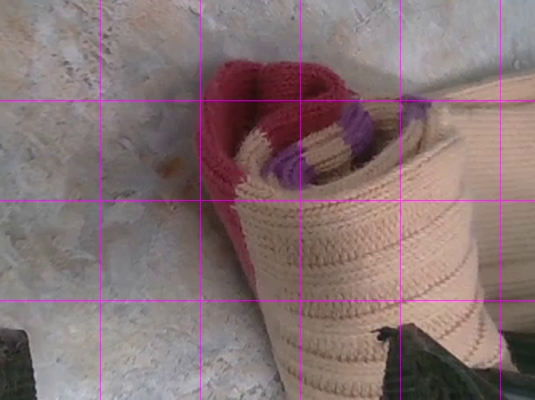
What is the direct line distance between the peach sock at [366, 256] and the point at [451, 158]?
Approximately 24 millimetres
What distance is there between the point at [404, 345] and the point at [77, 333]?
Approximately 61 millimetres
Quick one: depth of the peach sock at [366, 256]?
Approximately 115 millimetres
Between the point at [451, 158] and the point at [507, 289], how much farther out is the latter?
Approximately 72 millimetres
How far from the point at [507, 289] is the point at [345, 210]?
Approximately 99 millimetres
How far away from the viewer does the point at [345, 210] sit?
Approximately 111 millimetres
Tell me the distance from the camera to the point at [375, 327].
Approximately 121 millimetres
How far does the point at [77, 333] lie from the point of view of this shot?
Approximately 118 millimetres
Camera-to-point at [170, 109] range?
Approximately 123 millimetres
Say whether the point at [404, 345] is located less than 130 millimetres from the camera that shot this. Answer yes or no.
Yes
